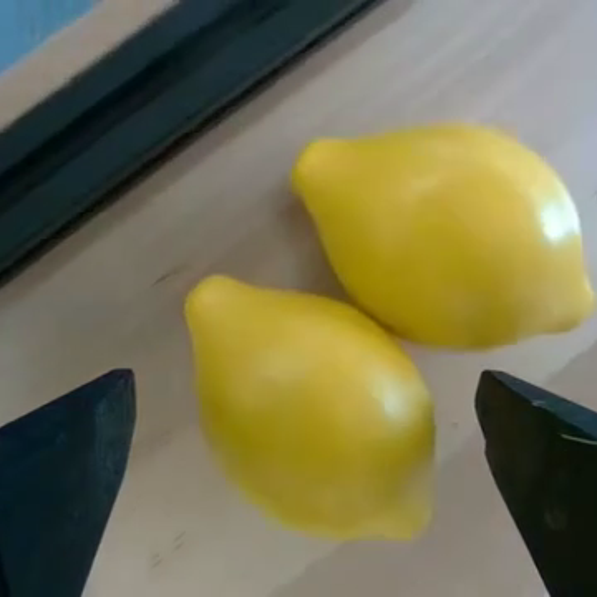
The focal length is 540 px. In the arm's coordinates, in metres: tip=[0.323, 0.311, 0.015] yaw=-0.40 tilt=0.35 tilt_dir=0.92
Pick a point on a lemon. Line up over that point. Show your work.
Lemon: at (315, 400)
Where the gripper would land: (306, 397)
Gap right in the picture ≈ -0.001 m
Gap up in the picture ≈ 0.003 m
Picture right, in the arm's axes = (cos(yaw), sin(yaw)) = (cos(-0.40), sin(-0.40)) = (0.921, -0.389)
Picture up, in the arm's axes = (-sin(yaw), cos(yaw)) = (0.389, 0.921)
Move = gap right · picture right + gap up · picture up = -0.001 · (0.921, -0.389) + 0.003 · (0.389, 0.921) = (0.000, 0.003) m
Target = tip + move = (0.323, 0.311) + (0.000, 0.003) = (0.323, 0.314) m
Length of the move = √(0.000² + 0.003²) = 0.003 m
Lined up before moving (within 0.02 m)? 0.003 < 0.02, so yes
